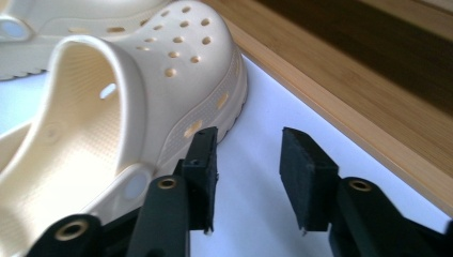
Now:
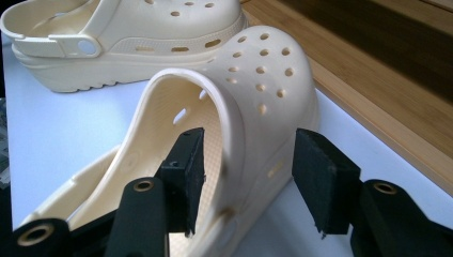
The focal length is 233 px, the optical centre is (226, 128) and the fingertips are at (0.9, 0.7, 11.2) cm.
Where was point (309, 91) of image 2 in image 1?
[227, 57]
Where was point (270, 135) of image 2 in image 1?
[180, 96]
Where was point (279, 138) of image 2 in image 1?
[192, 99]
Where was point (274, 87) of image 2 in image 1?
[188, 54]
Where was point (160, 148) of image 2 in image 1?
[87, 121]
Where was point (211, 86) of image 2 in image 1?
[107, 50]
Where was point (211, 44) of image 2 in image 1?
[145, 22]
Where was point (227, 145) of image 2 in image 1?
[123, 104]
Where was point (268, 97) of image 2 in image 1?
[180, 63]
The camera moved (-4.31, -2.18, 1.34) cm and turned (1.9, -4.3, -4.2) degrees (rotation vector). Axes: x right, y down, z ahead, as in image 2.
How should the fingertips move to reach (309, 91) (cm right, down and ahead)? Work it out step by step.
In image 1: (227, 57)
Lens distortion: small
Without the rotation = (227, 57) rotated by (-1.9, 4.3, 4.2) degrees = (249, 66)
Parallax in x = 249 - 309 = -60 px
Pixels from centre = 249 - 226 = 23 px
Depth = (focal length · move right - pixels from centre · move ahead) / parallax = (233 · (-4.31) - 23 · 1.34) / (-60) = (-1004.23 - 30.82) / (-60) = -1035.05 / (-60) = 17.3 cm
Right of the camera = (x - centre x) · depth / focal length = (309 - 226) · 17.3 / 233 = 6.2 cm
Down from the camera = (y - centre y) · depth / focal length = (91 - 128) · 17.3 / 233 = -2.7 cm
From the fingertips = (right, down, depth) - fingertips = (6.2, -2.7, 17.3) - (0.9, 0.7, 11.2) = (5.3, -3.4, 6.1) cm
Between the fingers? no
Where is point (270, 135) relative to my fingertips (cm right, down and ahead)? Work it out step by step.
In image 1: (180, 96)
Lens distortion: small
Without the rotation = (180, 96) rotated by (-1.9, 4.3, 4.2) degrees = (200, 102)
Parallax in x = 200 - 270 = -70 px
Pixels from centre = 200 - 226 = -26 px
Depth = (focal length · move right - pixels from centre · move ahead) / parallax = (233 · (-4.31) - (-26) · 1.34) / (-70) = (-1004.23 - (-34.84)) / (-70) = -969.39 / (-70) = 13.8 cm
Right of the camera = (x - centre x) · depth / focal length = (270 - 226) · 13.8 / 233 = 2.6 cm
Down from the camera = (y - centre y) · depth / focal length = (135 - 128) · 13.8 / 233 = 0.4 cm
From the fingertips = (right, down, depth) - fingertips = (2.6, 0.4, 13.8) - (0.9, 0.7, 11.2) = (1.7, -0.3, 2.6) cm
Between the fingers? no
